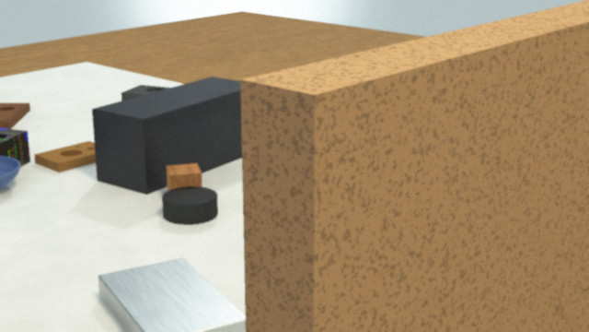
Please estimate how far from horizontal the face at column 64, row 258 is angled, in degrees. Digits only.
0
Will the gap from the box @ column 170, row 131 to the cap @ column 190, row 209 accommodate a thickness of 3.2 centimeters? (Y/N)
Y
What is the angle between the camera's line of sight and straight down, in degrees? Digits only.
72
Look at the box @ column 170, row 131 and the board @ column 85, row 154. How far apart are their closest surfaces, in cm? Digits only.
4.5
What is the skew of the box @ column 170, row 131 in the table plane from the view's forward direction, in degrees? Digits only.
36
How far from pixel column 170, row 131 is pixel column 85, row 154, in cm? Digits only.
13.6
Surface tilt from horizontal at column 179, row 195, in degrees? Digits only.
0
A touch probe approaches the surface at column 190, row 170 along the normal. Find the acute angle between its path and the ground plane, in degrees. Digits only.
88
